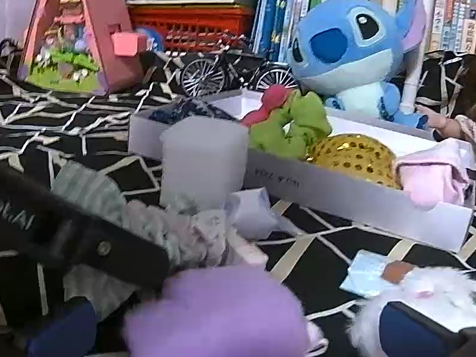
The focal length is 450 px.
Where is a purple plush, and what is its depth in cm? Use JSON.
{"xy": [224, 330], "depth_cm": 16.0}
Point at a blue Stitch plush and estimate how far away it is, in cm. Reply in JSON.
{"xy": [349, 46], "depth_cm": 50.2}
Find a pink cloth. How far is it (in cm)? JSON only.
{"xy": [433, 177], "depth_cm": 32.8}
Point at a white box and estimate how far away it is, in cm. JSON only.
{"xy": [329, 191], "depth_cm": 33.1}
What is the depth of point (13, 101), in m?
0.56
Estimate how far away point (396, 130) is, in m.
0.51
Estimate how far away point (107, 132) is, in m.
0.45
